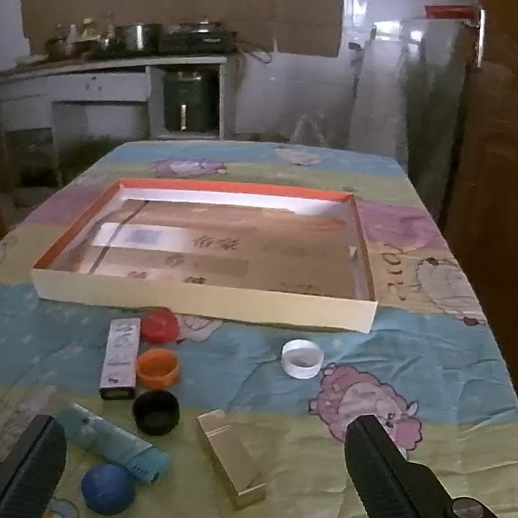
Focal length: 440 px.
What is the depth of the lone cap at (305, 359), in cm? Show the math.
Physical size ≈ 3.1 cm
Opposite edges: (281, 359), (324, 359)
Size in pixels = 324 - 281 = 43 px
Distance = focal length × physical size / size in pixels = 440 × 3.1 / 43 = 31.7 cm
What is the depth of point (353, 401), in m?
0.285
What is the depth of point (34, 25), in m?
2.036
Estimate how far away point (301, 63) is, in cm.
196.3
